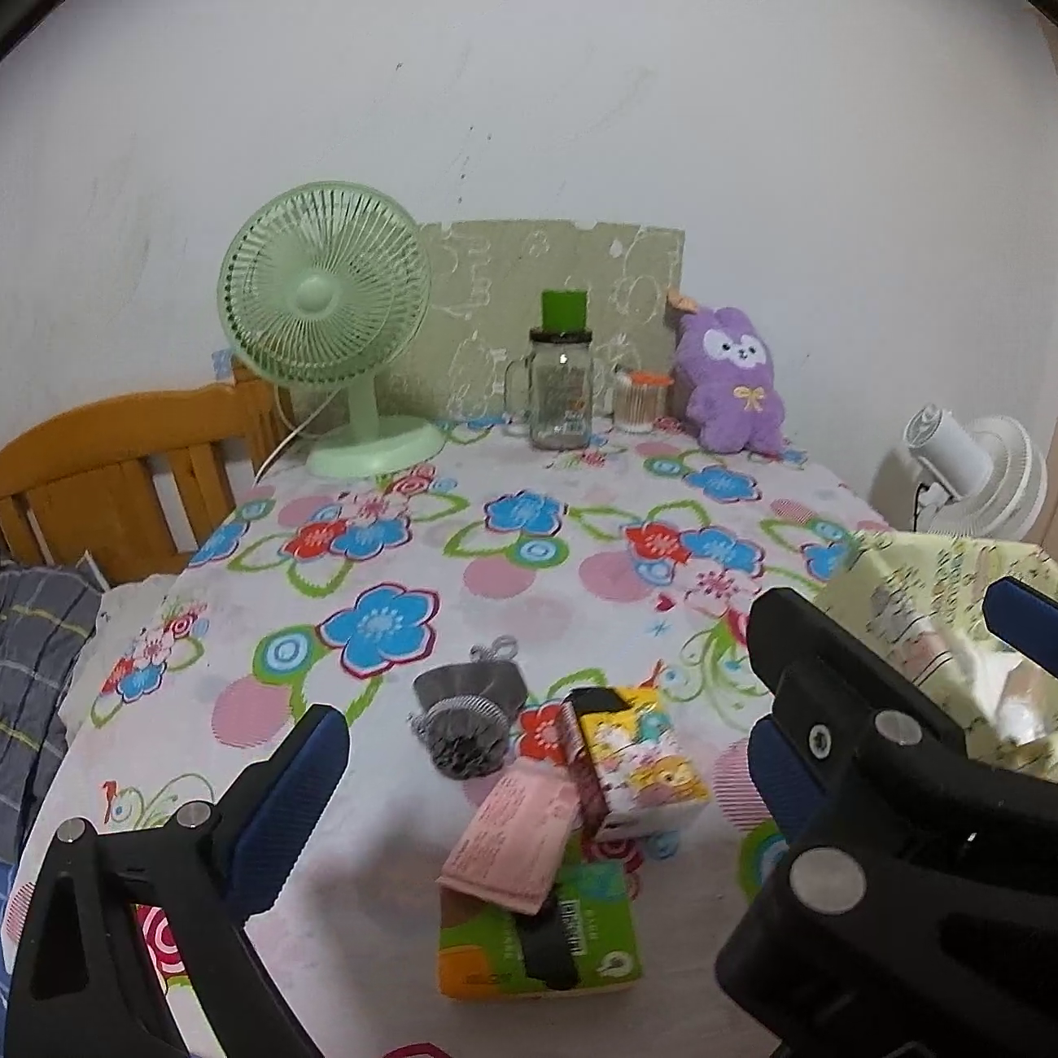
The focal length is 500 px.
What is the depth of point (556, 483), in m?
0.513
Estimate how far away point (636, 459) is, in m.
0.569
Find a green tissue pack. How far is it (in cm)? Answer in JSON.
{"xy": [541, 945], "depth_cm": 14.1}
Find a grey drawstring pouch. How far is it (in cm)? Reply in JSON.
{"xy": [464, 717], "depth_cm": 21.9}
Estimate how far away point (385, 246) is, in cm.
37.4
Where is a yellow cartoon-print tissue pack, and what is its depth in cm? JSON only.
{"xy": [643, 766], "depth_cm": 20.5}
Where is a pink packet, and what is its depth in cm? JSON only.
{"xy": [509, 839], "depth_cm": 17.9}
